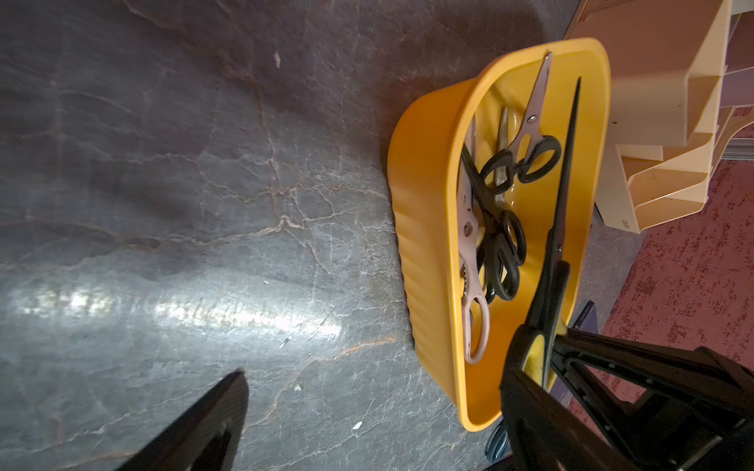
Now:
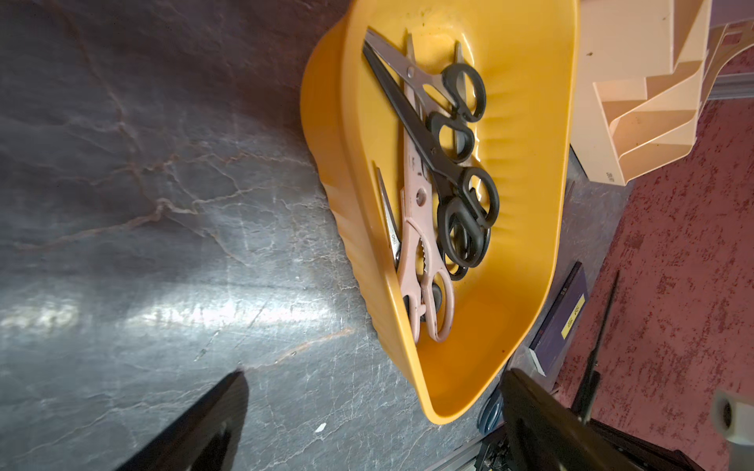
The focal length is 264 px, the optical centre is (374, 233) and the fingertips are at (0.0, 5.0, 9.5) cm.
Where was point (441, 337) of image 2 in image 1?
[474, 359]
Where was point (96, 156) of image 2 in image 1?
[252, 182]
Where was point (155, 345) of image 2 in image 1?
[257, 329]
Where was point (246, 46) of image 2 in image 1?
[356, 107]
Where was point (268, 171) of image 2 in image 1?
[355, 200]
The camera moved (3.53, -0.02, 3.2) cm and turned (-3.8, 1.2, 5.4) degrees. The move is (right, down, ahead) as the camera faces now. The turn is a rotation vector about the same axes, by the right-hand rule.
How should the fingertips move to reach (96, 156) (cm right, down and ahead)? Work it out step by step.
Match in image 1: (252, 182)
Lens distortion: small
Corrected for the turn = (252, 182) rotated by (3.8, -1.2, -5.4) degrees = (238, 175)
Parallax in x = 238 - 96 = 142 px
Pixels from centre = 238 - 374 = -136 px
Depth = (focal length × move right - pixels from centre × move ahead) / parallax = (264 × 3.53 - (-136) × 3.2) / 142 = (931.92 - (-435.2)) / 142 = 1367.12 / 142 = 9.6 cm
Right of the camera = (x - centre x) × depth / focal length = (96 - 374) × 9.6 / 264 = -10.1 cm
Down from the camera = (y - centre y) × depth / focal length = (156 - 233) × 9.6 / 264 = -2.8 cm
Offset = (right, down, depth) - fingertips = (-10.1, -2.8, 9.6) - (0.0, 5.0, 9.5) = (-10.1, -7.8, 0.1) cm
Between the fingers? no
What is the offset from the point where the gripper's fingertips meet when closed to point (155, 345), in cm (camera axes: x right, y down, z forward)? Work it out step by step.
Match in image 1: (257, 329)
Lens distortion: small
Corrected for the turn = (257, 329) rotated by (3.8, -1.2, -5.4) degrees = (262, 321)
Parallax in x = 262 - 155 = 107 px
Pixels from centre = 262 - 374 = -112 px
Depth = (focal length × move right - pixels from centre × move ahead) / parallax = (264 × 3.53 - (-112) × 3.2) / 107 = (931.92 - (-358.4)) / 107 = 1290.32 / 107 = 12.1 cm
Right of the camera ≈ -10.0 cm
Down from the camera ≈ 4.8 cm
Offset = (right, down, depth) - fingertips = (-10.0, 4.8, 12.1) - (0.0, 5.0, 9.5) = (-10.0, -0.2, 2.6) cm
Between the fingers? no
